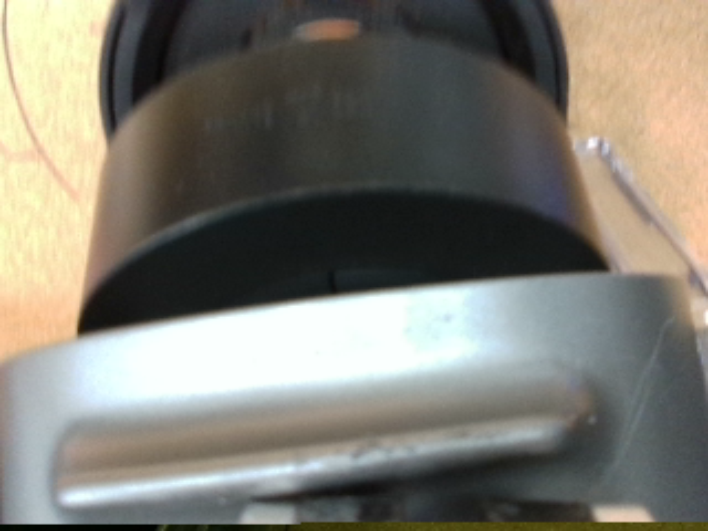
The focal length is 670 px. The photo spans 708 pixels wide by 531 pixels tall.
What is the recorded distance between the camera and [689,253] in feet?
0.794

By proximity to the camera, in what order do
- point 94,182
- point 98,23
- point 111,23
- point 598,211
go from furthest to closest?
point 94,182 → point 98,23 → point 598,211 → point 111,23

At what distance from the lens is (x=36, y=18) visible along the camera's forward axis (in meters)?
0.423

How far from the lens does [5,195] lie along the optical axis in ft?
1.603

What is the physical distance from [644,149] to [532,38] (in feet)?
1.157

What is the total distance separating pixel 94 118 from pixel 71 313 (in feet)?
0.564

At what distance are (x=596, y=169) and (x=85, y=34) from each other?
1.061 feet

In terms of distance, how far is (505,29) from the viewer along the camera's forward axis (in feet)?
0.558

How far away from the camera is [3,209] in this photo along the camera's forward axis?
49.5 centimetres

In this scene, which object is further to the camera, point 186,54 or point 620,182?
point 620,182

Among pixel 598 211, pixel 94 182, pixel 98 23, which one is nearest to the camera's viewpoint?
pixel 598 211

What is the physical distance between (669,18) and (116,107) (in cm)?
38.3

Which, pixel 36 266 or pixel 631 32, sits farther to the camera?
pixel 36 266

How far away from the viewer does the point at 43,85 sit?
446 mm

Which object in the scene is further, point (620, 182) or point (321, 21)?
point (620, 182)

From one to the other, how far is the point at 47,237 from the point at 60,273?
0.032 metres

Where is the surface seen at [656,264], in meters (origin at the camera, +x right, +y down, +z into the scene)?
(0.102, 0.000, 0.239)

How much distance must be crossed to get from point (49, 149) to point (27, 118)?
24 mm

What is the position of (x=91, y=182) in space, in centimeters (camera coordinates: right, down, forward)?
(-19.4, -5.9, 48.5)

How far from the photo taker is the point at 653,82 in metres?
0.455

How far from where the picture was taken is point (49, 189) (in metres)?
0.487

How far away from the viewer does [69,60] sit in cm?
43.7

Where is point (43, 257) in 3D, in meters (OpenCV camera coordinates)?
(-0.244, -0.005, 0.518)
